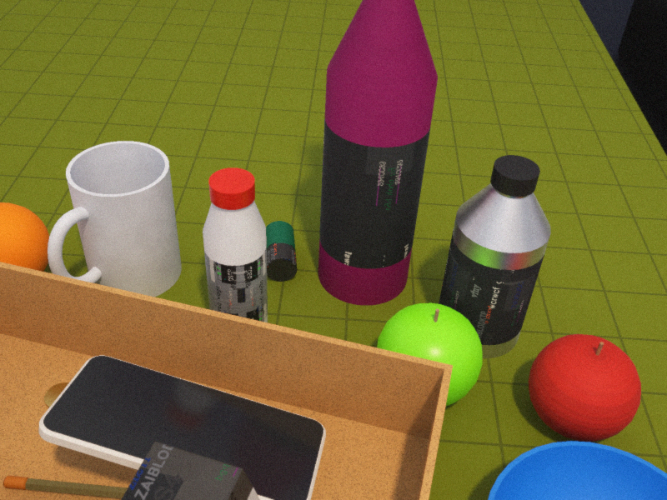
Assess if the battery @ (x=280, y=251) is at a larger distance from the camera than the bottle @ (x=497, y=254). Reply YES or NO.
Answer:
YES
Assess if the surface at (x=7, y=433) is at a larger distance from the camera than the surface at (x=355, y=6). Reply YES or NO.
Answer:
NO
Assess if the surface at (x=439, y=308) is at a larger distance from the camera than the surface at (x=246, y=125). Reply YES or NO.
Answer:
NO
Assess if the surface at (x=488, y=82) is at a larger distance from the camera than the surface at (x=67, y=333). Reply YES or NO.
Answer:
YES
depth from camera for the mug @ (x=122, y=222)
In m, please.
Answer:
approx. 0.522m
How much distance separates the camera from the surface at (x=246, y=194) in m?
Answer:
approx. 0.464m
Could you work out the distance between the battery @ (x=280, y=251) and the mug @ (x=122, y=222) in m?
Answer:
approx. 0.131m
